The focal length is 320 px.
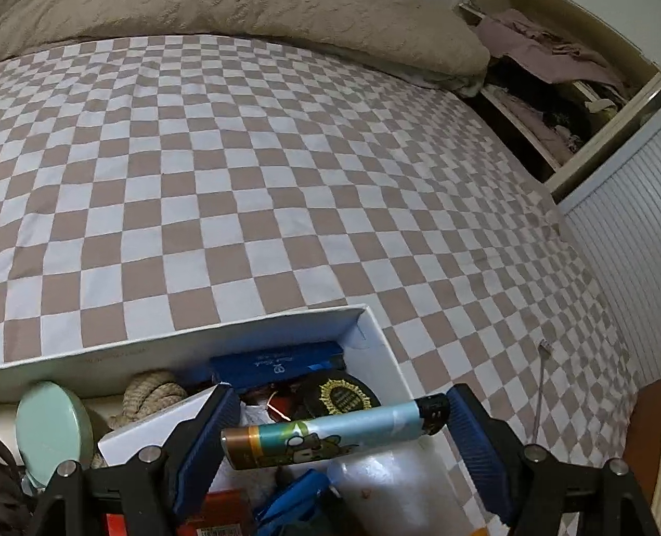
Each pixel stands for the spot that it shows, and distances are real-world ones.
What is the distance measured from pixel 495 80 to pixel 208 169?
112.6 centimetres

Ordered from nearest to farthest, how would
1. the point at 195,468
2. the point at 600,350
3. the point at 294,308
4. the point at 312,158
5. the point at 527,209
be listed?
the point at 195,468, the point at 294,308, the point at 312,158, the point at 600,350, the point at 527,209

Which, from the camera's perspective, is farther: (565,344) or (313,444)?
(565,344)

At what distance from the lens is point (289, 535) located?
101 mm

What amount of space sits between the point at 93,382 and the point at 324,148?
16.10 inches

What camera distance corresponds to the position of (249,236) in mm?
304

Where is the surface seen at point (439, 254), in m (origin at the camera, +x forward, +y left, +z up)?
(0.408, -0.144, 0.020)

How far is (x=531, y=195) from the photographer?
70.9cm

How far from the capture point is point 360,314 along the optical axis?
0.173 metres

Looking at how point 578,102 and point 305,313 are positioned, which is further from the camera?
point 578,102

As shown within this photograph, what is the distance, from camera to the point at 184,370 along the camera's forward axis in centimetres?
14.5

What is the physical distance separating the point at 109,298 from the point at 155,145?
204 millimetres

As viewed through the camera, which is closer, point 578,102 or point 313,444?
point 313,444

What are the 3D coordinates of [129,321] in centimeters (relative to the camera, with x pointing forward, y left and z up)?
(21.3, 15.8, -3.8)

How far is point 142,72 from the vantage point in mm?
400

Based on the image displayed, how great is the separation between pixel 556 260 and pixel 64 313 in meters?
0.817

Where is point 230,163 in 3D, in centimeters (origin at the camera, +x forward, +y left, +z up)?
(35.2, 11.7, 12.6)

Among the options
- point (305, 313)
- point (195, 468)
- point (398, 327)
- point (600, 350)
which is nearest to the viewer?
point (195, 468)

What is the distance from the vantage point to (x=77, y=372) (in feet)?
0.338

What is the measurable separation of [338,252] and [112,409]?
0.849ft

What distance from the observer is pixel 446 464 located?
237 mm

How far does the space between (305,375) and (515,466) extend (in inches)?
4.92

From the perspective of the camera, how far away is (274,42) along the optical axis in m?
0.634
